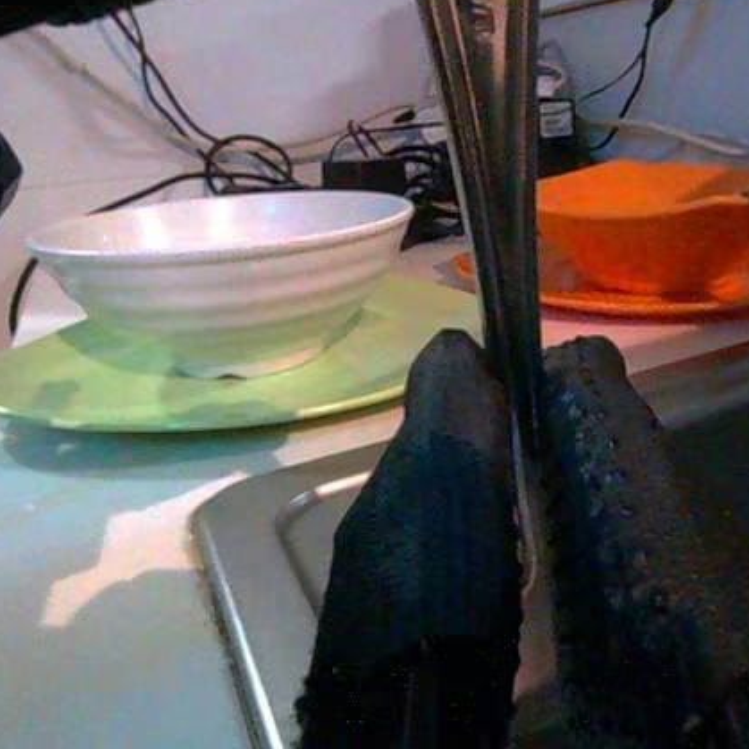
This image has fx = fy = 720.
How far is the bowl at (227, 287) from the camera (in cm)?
28.4
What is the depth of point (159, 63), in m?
0.733
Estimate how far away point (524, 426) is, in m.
0.096
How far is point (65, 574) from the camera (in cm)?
20.6
